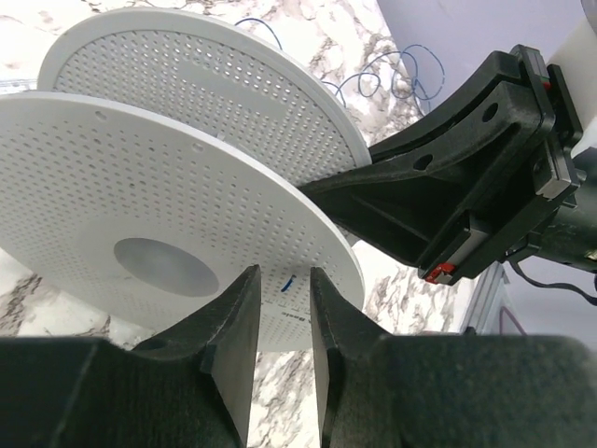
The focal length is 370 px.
The camera depth at point (287,378) is 37.1 centimetres.
The range from the camera to point (352,114) is 50.6 centimetres.
Point (107,324) is at a depth of 26.5 centimetres.
